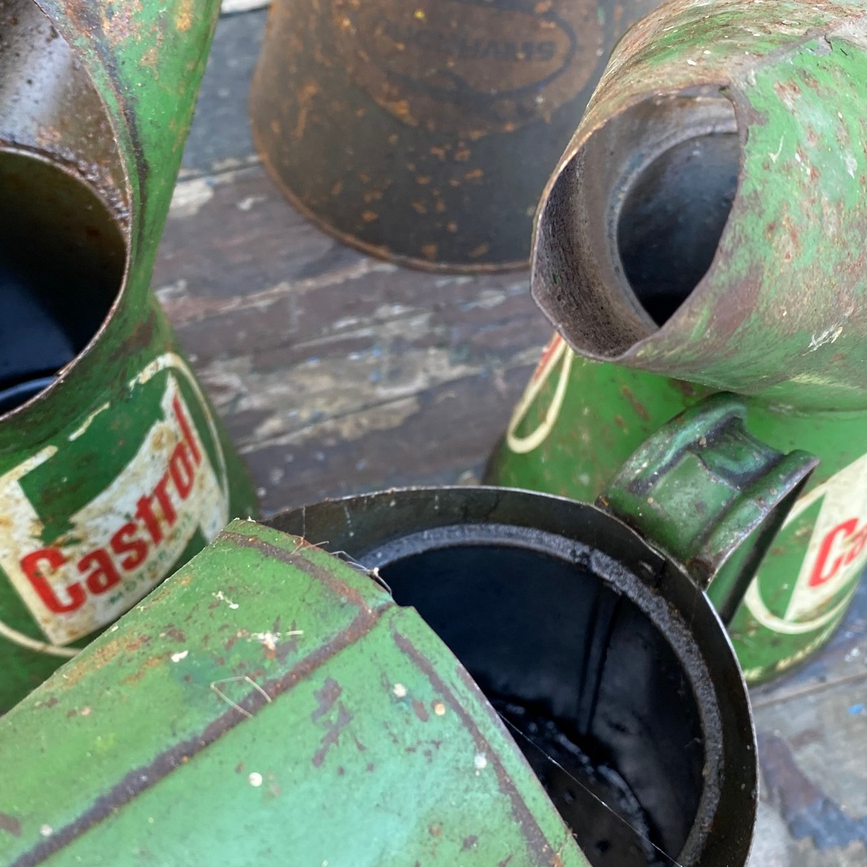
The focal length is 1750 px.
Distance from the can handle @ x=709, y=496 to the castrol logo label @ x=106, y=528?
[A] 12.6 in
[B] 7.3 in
B
